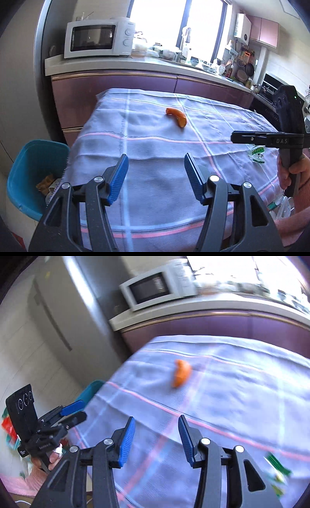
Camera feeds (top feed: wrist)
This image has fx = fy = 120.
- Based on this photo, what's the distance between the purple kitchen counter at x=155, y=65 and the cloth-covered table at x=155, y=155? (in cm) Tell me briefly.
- 55.2 cm or so.
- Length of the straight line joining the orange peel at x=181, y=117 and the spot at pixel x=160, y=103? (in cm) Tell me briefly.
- Estimated: 10.3 cm.
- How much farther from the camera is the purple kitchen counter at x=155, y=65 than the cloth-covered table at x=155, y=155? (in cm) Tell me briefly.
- by 40.5 cm
